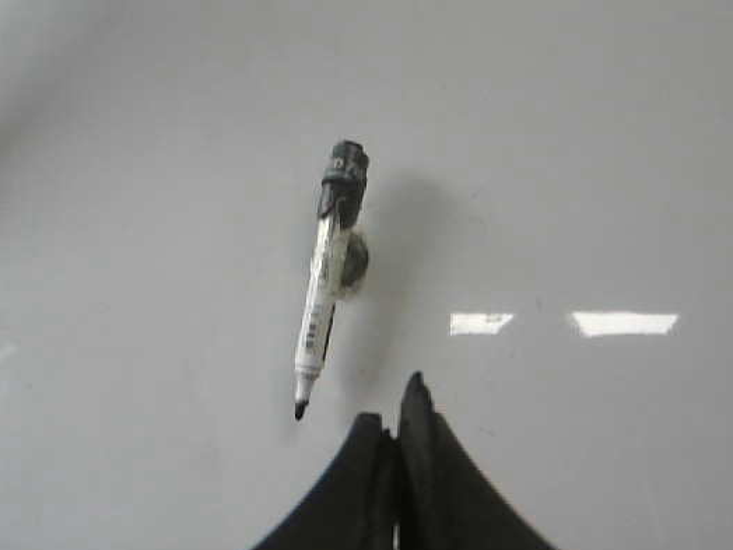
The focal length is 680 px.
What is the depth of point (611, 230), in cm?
36.1
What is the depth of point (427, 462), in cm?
9.6
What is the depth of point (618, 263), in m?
0.359
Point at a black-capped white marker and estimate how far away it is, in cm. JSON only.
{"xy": [322, 294], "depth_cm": 33.6}
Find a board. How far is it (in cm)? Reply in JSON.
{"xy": [653, 168], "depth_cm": 36.5}
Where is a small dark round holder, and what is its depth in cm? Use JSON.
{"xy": [354, 265], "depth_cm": 35.0}
